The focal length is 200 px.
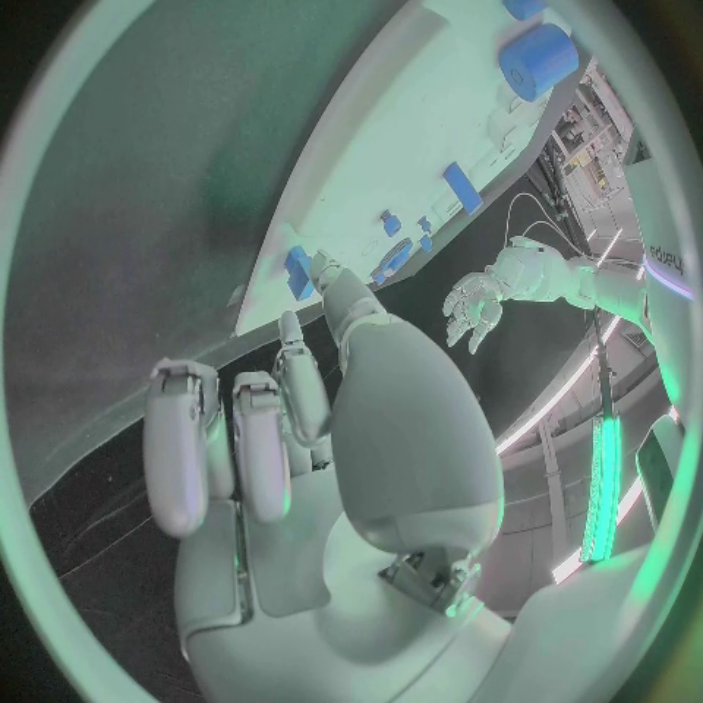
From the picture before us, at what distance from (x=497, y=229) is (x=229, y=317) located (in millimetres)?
883

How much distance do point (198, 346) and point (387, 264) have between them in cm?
26.3

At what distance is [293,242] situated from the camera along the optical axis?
12.0 cm

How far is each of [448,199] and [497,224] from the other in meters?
0.615

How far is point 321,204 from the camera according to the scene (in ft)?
0.283

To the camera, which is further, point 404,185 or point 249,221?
point 404,185

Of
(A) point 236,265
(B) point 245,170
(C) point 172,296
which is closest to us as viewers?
(B) point 245,170

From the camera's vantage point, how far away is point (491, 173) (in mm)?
216

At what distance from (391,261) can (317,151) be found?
23.4 cm

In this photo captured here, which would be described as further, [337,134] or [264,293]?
[264,293]

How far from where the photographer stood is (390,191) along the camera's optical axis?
0.365 ft

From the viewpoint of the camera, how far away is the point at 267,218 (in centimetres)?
9.5

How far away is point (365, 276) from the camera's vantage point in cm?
30.6

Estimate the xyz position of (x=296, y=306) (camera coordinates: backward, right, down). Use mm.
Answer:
(-224, -58, -41)

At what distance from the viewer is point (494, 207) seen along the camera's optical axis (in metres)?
0.548

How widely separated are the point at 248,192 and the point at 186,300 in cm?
6.7

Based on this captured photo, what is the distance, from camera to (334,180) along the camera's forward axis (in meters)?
0.078

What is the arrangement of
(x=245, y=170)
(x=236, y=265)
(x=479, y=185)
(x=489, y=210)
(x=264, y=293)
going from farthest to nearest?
1. (x=489, y=210)
2. (x=479, y=185)
3. (x=264, y=293)
4. (x=236, y=265)
5. (x=245, y=170)

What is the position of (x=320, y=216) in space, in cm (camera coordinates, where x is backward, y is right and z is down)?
(-9.3, -1.3, -5.6)

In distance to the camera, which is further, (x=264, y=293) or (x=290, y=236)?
(x=264, y=293)

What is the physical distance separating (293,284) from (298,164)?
63 millimetres

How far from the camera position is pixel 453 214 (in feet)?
0.964

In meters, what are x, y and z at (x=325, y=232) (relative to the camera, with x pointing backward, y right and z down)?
(-0.110, -0.012, -0.057)
